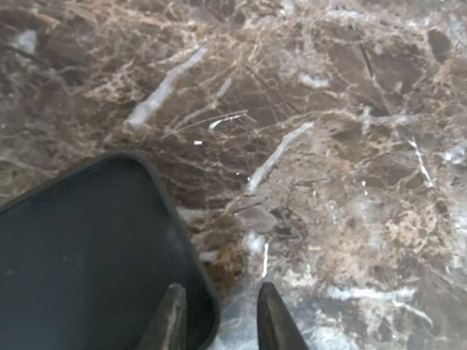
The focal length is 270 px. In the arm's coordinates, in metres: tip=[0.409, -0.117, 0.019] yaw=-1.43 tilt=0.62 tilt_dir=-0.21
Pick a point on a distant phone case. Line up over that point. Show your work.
Distant phone case: pixel (26, 282)
Going straight down, the gripper lands at: (211, 293)
Offset right in the picture ~ -0.062 m
Offset up in the picture ~ 0.009 m
Picture right, in the arm's axes = (cos(yaw), sin(yaw)) = (cos(-1.43), sin(-1.43)) = (0.140, -0.990)
Picture up, in the arm's axes = (-sin(yaw), cos(yaw)) = (0.990, 0.140)
Move = offset right * picture right + offset up * picture up = -0.062 * (0.140, -0.990) + 0.009 * (0.990, 0.140) = (0.000, 0.063) m
Target = tip + move = (0.409, -0.117) + (0.000, 0.063) = (0.409, -0.054) m
Length of the move = sqrt(0.000**2 + 0.063**2) = 0.063 m
Lined up before the move (within 0.02 m)? 0.063 >= 0.02, so no
